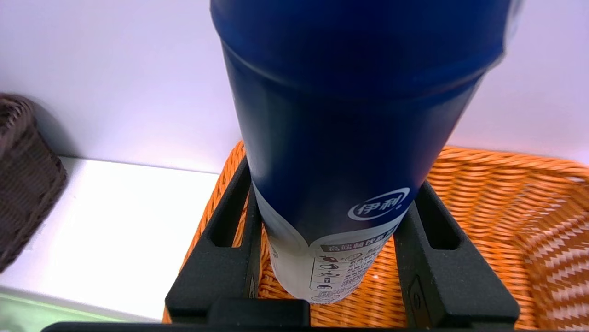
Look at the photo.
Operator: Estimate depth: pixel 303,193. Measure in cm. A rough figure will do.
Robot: 10
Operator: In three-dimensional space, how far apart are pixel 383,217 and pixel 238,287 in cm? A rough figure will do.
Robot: 6
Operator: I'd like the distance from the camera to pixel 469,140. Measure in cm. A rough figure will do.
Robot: 27
